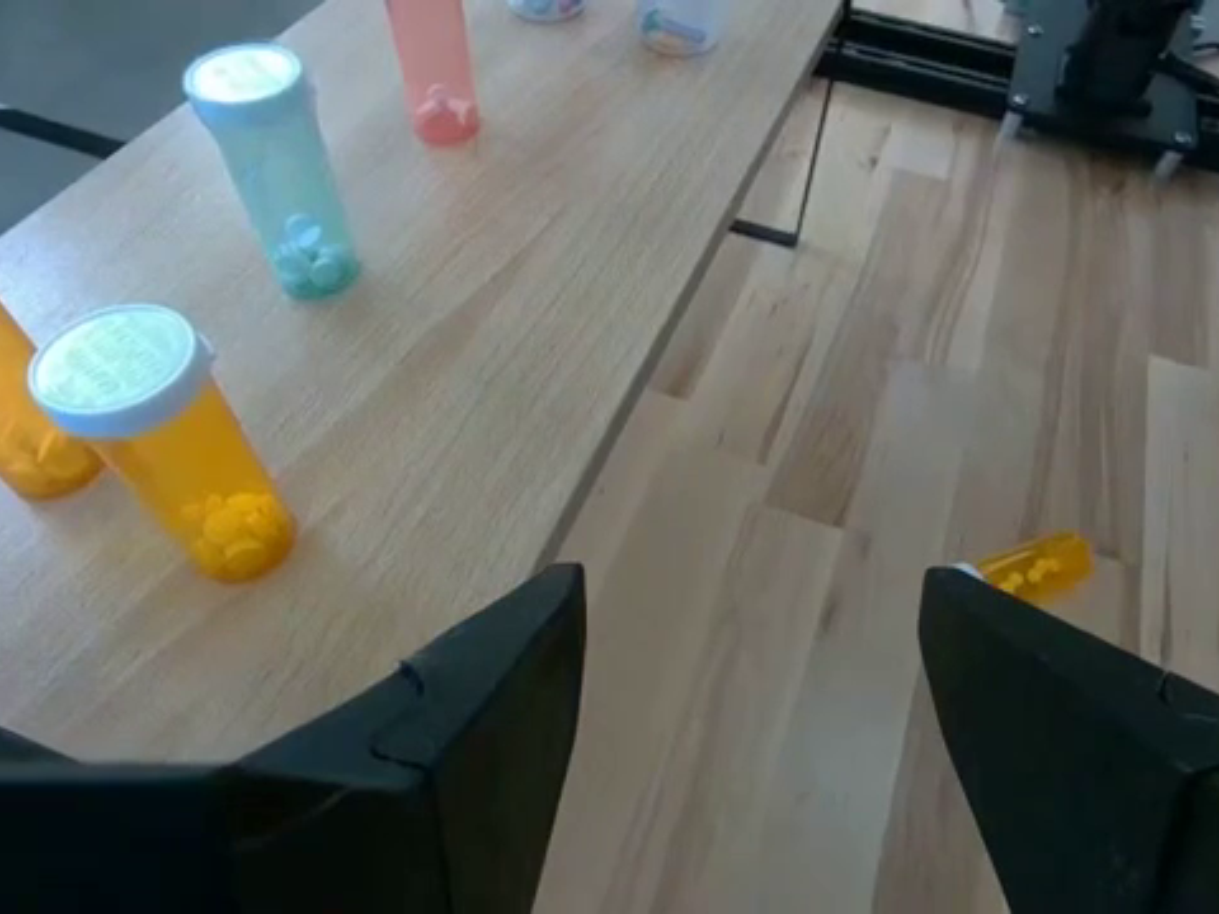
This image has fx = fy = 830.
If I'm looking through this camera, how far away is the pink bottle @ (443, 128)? 28.4 centimeters.
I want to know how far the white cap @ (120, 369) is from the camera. 14.1 centimeters.
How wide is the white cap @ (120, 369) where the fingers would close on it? 2.6 centimeters.
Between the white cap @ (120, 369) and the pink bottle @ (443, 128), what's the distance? 17.5 centimeters.
